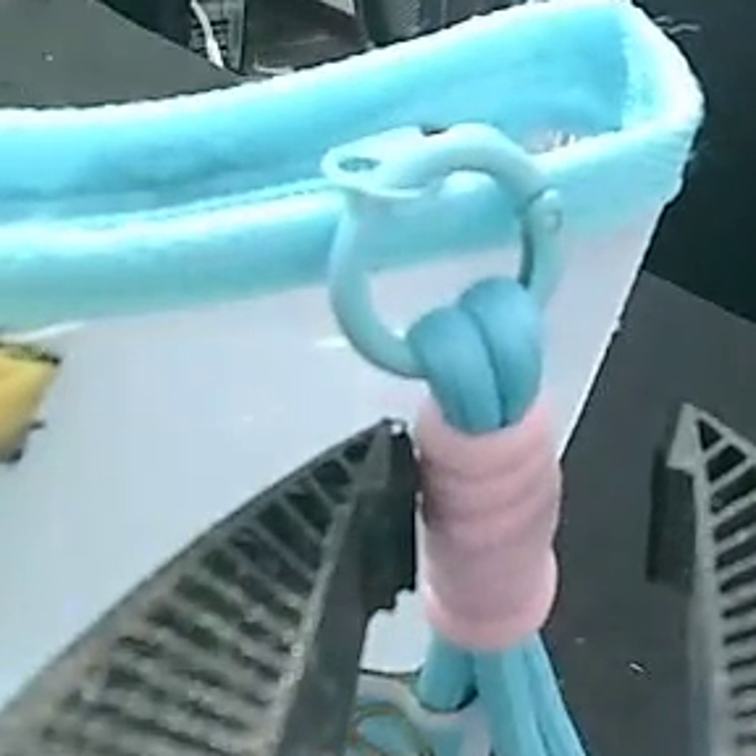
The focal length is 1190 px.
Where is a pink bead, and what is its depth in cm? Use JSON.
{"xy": [486, 484], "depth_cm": 12.6}
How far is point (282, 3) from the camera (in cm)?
223.6
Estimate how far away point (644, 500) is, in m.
0.379
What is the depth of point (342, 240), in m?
0.118
